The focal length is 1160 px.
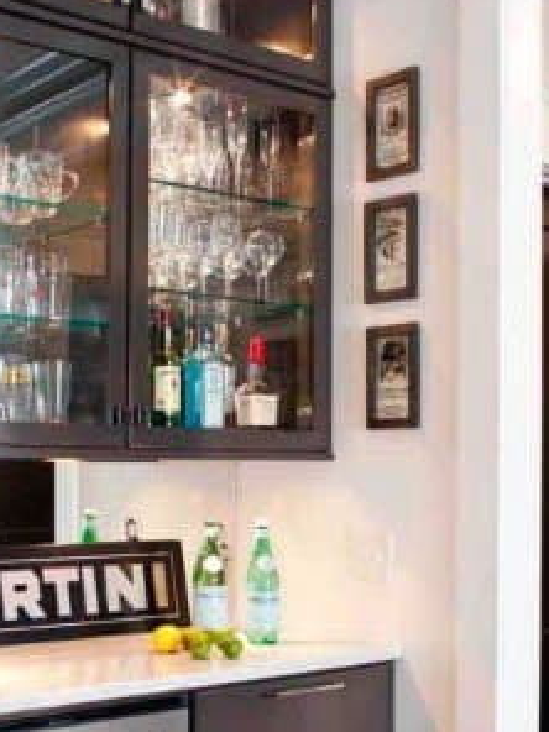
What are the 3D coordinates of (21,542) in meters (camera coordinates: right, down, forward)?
(-0.63, 0.44, 2.81)

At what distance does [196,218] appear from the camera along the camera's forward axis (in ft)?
9.48

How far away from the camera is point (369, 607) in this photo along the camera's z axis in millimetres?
2865

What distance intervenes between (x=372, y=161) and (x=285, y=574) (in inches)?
43.0

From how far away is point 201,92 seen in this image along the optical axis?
2.87 m

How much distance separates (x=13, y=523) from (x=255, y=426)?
0.65 m

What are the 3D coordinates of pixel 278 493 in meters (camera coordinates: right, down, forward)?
(0.01, 0.35, 3.17)

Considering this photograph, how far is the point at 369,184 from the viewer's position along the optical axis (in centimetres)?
297

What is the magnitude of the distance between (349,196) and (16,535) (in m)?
1.20

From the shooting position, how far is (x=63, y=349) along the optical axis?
258cm

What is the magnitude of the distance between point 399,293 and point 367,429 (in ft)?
1.13

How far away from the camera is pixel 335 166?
3062 millimetres

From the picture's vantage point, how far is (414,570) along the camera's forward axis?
2782 millimetres

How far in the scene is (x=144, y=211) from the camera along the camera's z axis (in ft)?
8.82

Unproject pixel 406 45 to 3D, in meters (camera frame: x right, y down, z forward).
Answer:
(0.31, -0.77, 2.94)

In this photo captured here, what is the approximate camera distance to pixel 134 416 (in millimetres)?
2622

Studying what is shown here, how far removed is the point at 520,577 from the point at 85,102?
144 centimetres

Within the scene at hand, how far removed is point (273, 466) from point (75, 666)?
96cm
